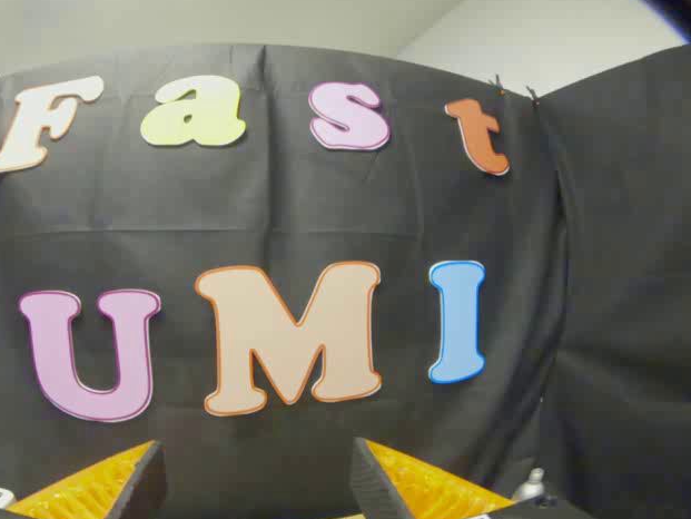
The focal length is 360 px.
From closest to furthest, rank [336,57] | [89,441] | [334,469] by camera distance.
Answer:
[89,441], [334,469], [336,57]

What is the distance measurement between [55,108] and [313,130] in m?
0.639

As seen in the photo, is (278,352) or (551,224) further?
(551,224)

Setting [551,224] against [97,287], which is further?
[551,224]

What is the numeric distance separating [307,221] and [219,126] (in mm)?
320

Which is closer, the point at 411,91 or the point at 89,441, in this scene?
the point at 89,441

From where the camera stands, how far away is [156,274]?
60.2 centimetres

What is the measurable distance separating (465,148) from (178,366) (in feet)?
3.213

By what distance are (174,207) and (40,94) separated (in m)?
0.571

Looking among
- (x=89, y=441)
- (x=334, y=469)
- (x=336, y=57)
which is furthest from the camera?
(x=336, y=57)

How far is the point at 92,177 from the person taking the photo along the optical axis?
0.597 meters

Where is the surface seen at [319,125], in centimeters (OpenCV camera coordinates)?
(-4.5, -36.8, 81.9)

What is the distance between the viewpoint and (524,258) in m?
0.987

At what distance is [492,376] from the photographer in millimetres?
860

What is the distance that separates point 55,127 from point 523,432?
1.606m

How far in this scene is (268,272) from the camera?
68.4 centimetres

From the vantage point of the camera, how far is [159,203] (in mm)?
635

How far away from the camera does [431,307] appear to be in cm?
82.0

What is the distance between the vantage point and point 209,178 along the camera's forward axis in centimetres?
68.5

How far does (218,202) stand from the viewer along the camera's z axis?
0.678m

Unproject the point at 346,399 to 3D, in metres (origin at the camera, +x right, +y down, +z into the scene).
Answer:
(0.012, 0.323, 0.697)

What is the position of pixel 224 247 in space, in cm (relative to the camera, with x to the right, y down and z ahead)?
(-22.6, -2.8, 66.1)

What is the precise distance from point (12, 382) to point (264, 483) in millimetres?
571
